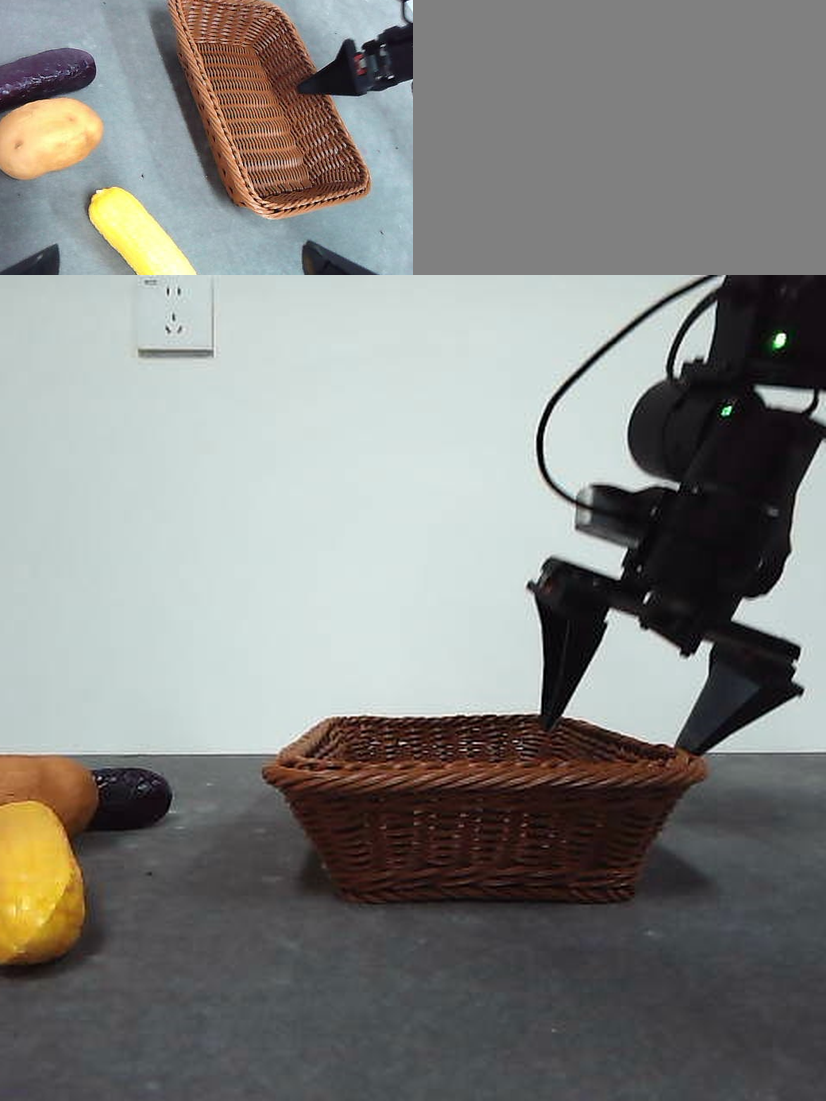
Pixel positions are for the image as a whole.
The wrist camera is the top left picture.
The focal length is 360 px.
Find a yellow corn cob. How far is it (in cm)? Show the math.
Pixel: (146, 246)
Endpoints: (130, 266), (167, 233)
Span in the image = √((167 − 130)² + (266 − 233)²) = 50 px
True span ≈ 4.1 cm
Distance from the camera = focal length × true span / span in the image = 360 × 4.1 / 50 = 29.5 cm
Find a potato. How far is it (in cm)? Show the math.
Pixel: (45, 136)
Endpoints: (34, 102), (57, 170)
Span in the image = √((57 − 34)² + (170 − 102)²) = 72 px
True span ≈ 6.0 cm
Distance from the camera = focal length × true span / span in the image = 360 × 6.0 / 72 = 30.0 cm
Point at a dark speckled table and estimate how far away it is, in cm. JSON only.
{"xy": [161, 149], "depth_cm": 40.3}
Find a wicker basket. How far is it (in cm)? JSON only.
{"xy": [256, 197], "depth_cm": 34.5}
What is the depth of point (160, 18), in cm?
49.7
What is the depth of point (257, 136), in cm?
46.3
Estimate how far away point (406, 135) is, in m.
0.639
